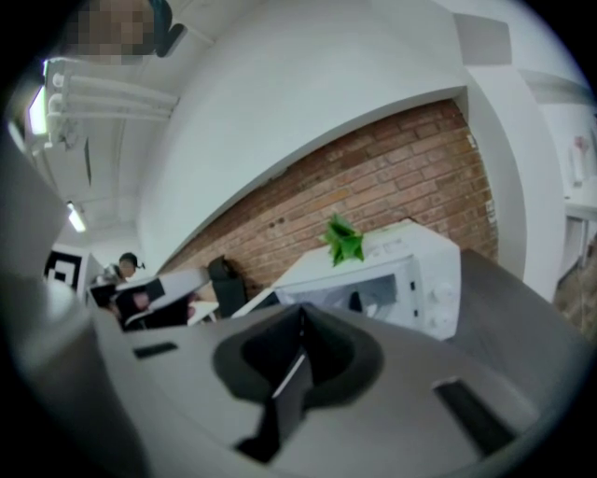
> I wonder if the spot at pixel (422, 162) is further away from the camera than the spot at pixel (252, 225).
No
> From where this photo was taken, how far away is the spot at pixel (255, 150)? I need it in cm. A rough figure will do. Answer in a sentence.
The distance from the camera to the spot at pixel (255, 150) is 57 centimetres.
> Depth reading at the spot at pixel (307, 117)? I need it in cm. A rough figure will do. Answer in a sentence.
The spot at pixel (307, 117) has a depth from the camera of 45 centimetres.
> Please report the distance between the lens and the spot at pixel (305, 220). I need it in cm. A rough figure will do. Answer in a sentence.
The camera's distance to the spot at pixel (305, 220) comes out to 70 centimetres.
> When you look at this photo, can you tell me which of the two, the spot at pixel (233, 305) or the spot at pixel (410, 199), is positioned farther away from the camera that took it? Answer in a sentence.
Between the spot at pixel (233, 305) and the spot at pixel (410, 199), the more distant from the lens is the spot at pixel (233, 305).
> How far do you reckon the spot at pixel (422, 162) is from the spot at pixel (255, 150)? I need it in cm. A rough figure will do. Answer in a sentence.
In the real scene, the spot at pixel (422, 162) and the spot at pixel (255, 150) are separated by 73 centimetres, point to point.
